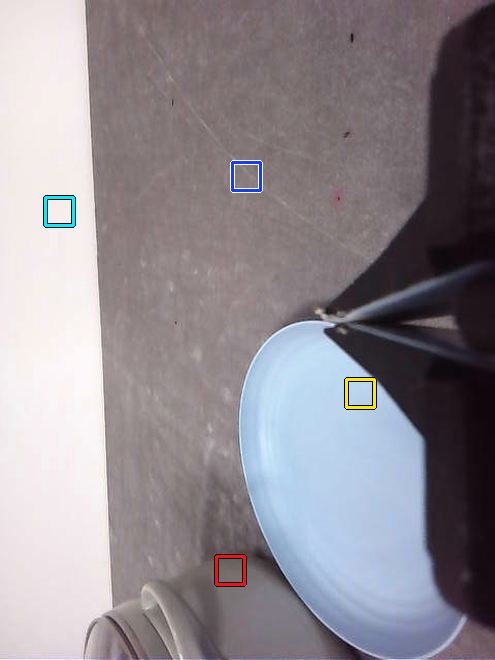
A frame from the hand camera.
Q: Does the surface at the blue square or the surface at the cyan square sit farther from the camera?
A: the surface at the cyan square
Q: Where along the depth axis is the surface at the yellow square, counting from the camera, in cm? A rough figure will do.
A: 29 cm
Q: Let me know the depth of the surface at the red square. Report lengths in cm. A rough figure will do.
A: 35 cm
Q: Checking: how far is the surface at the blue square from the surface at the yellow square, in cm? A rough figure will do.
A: 19 cm
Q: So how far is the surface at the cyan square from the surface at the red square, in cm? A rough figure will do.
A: 56 cm
